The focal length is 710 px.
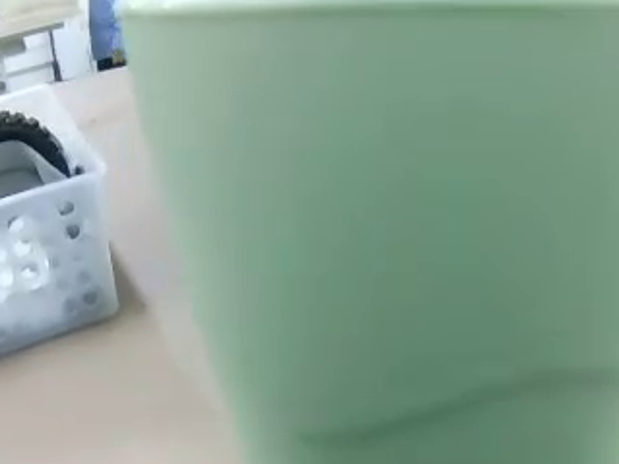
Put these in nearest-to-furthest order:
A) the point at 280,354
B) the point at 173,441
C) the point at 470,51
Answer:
1. the point at 470,51
2. the point at 280,354
3. the point at 173,441

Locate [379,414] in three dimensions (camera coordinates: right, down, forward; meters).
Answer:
(0.007, 0.020, 0.075)

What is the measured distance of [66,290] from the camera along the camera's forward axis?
0.317 meters

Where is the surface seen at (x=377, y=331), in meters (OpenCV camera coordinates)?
(0.007, 0.010, 0.070)

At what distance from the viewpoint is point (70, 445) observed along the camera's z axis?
0.831 ft

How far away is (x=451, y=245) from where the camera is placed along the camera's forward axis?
0.215 ft

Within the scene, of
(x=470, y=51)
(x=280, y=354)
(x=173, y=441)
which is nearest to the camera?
(x=470, y=51)

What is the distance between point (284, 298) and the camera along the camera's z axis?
0.236ft

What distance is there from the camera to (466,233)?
6.5 centimetres

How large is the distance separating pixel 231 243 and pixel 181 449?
0.608 ft

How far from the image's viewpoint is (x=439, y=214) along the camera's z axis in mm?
63

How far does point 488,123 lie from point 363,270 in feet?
0.059

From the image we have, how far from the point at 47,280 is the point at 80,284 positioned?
0.052ft

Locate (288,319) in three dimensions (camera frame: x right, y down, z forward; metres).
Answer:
(-0.002, 0.009, 0.073)

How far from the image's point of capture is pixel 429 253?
0.214 feet

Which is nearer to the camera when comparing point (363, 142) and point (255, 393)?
point (363, 142)

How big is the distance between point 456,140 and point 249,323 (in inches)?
1.25

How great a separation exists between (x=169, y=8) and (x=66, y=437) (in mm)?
235

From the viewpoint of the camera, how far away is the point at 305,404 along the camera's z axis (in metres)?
0.079

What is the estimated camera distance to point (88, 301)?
1.064 ft

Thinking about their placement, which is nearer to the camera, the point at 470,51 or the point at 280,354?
the point at 470,51
